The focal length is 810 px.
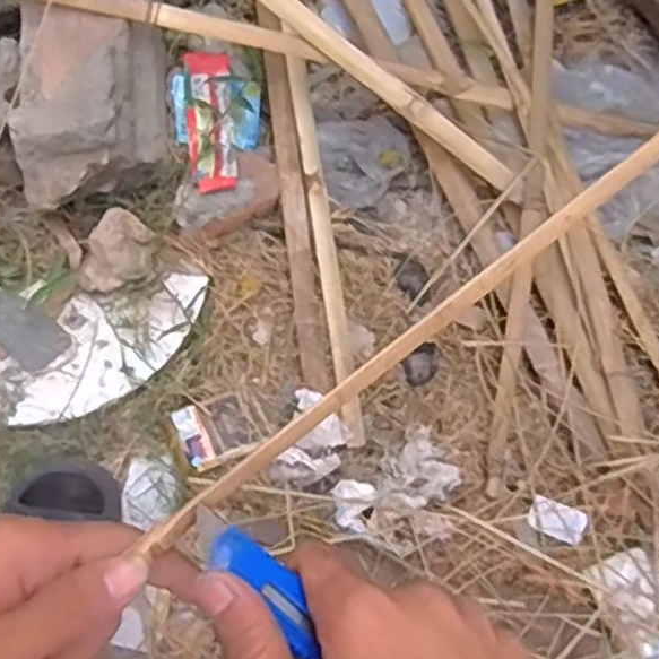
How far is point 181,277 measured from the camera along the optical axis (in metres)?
0.91

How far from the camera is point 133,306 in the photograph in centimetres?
88.3

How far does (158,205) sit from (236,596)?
2.207ft

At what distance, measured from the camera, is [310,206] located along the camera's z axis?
92.1 centimetres

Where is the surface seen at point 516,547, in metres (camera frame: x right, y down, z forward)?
(0.176, 0.211, 0.812)

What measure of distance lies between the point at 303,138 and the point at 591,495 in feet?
1.62

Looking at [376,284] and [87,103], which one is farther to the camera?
[376,284]

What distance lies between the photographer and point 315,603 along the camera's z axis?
0.29 metres

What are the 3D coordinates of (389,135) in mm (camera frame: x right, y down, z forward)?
(67, -231, 968)

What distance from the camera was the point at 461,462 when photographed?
2.777 ft

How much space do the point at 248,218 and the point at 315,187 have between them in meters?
0.09

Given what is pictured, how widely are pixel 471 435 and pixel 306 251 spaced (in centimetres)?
26.5

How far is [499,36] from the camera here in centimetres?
102.0

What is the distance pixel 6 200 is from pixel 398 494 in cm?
56.4

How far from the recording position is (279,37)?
925 millimetres

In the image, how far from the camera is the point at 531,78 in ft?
3.10

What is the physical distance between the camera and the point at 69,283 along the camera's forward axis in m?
0.87

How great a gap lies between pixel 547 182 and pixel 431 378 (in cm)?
24.9

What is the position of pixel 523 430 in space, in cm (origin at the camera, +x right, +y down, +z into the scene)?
(19.7, 10.4, 86.8)
